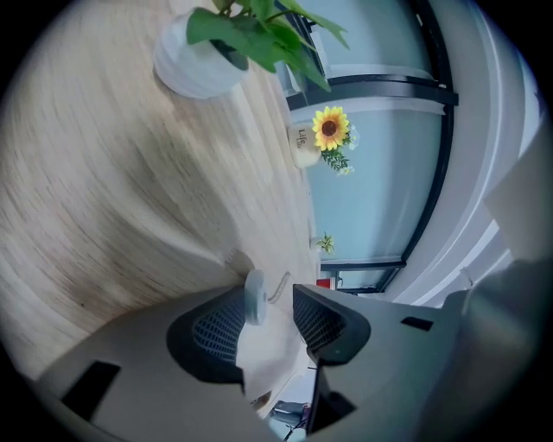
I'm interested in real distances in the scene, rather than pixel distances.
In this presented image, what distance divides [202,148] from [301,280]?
0.350m

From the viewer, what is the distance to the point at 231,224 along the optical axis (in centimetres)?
9.9

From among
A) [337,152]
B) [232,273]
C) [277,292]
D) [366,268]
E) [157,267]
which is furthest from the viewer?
[366,268]

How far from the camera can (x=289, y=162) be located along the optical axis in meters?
0.295

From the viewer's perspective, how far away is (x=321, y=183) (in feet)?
2.964

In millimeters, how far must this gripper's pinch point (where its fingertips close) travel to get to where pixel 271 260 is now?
55

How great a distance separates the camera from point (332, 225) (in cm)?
113.0

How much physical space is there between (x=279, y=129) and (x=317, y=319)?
31.0 centimetres

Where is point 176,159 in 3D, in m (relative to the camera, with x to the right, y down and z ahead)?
(-0.052, -0.033, 0.057)

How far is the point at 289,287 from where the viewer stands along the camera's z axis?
0.728 feet

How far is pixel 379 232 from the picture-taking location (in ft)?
3.387

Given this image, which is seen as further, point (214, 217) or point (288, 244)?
point (288, 244)

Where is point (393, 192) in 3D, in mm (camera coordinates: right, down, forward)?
(907, -212, 772)

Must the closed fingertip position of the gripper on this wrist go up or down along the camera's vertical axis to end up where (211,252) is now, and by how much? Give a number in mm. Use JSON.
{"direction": "up", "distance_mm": 33}

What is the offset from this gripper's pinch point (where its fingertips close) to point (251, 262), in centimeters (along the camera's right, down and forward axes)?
(-2.9, -1.4, 1.1)

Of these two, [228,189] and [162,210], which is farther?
[228,189]

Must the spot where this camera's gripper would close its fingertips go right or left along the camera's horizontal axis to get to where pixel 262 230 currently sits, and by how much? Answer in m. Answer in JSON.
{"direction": "left", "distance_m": 0.021}

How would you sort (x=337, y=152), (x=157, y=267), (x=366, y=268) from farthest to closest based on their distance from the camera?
(x=366, y=268), (x=337, y=152), (x=157, y=267)

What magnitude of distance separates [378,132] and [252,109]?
34.75 inches

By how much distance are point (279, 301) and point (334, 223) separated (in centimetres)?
107.5

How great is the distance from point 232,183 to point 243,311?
0.105 metres

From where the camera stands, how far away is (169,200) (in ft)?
0.180

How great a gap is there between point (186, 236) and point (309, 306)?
3.46 inches

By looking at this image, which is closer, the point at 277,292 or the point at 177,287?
the point at 177,287

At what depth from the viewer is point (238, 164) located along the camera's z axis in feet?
0.361

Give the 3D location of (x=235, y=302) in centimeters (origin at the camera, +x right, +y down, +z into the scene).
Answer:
(-2.7, 5.8, 8.2)

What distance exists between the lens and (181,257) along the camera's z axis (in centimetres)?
5.8
